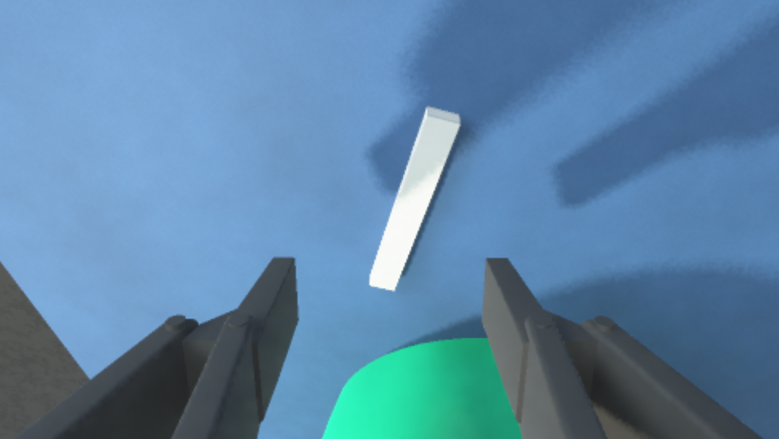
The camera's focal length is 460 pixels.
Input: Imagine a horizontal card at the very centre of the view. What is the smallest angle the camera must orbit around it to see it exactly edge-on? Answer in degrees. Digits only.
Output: 48
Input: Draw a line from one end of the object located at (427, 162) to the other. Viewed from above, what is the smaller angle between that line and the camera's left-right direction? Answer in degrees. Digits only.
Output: 76
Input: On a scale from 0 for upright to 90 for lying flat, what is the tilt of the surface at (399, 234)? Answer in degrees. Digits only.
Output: 90
